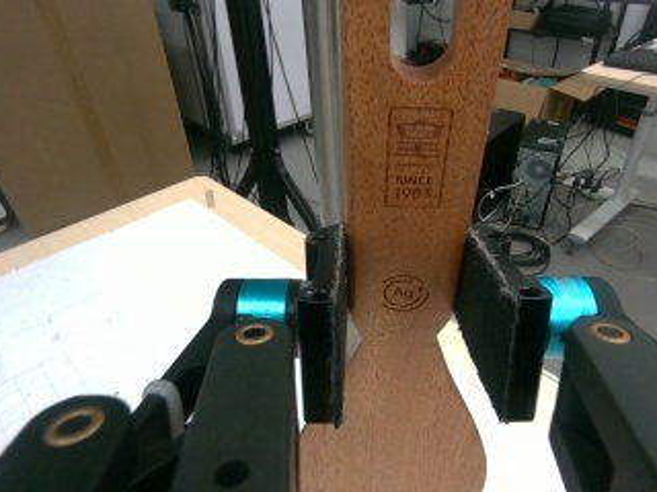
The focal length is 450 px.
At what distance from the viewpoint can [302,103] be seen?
246.0 centimetres

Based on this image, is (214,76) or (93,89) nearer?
(214,76)

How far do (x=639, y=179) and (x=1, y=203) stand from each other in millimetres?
2864

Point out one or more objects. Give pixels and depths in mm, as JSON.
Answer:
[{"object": "slotted handle", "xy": [419, 206], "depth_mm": 86}]

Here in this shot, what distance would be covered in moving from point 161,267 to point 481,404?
439mm

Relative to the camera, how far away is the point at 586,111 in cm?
228.7

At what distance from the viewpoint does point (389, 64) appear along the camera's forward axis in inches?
2.92

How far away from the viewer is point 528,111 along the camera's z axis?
2.193 meters

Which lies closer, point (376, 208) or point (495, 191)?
point (376, 208)

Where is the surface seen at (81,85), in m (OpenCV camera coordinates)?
(-0.943, -0.617, 1.759)

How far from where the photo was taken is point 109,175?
6.480 ft

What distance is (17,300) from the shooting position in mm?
581

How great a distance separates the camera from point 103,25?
1.704 metres

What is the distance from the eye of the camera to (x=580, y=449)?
0.064 metres

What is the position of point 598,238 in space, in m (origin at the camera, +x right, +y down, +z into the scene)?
(1.051, -0.028, 1.667)

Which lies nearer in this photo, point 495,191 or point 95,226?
point 95,226

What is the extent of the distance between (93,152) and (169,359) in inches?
66.95

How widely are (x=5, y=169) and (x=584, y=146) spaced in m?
2.655
